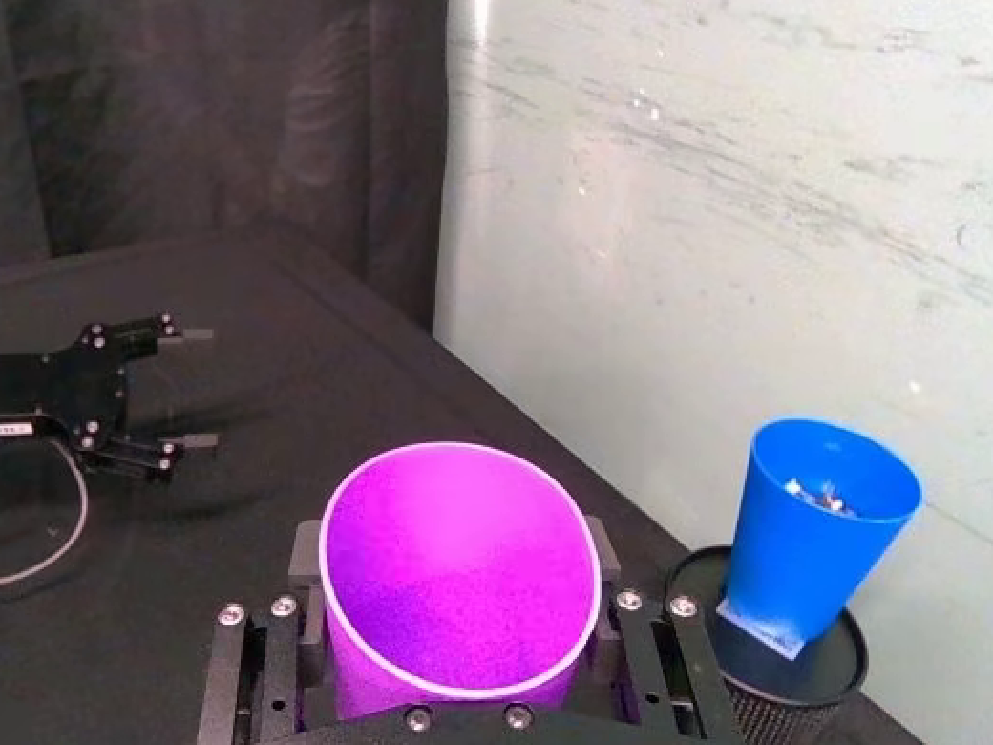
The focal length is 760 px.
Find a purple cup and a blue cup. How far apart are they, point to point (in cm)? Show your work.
Purple cup: pixel (457, 554), depth: about 16.7 cm
Blue cup: pixel (808, 545), depth: about 29.2 cm
Offset in the image plane: about 15.3 cm
Depth offset = 29.2 - 16.7 = 12.5 cm
Distance = sqrt(offset in the image plane^2 + depth offset^2) = sqrt(15.3^2 + 12.5^2) = 19.8 cm
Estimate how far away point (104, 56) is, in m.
0.78
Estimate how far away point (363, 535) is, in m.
0.16
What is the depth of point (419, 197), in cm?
100.6
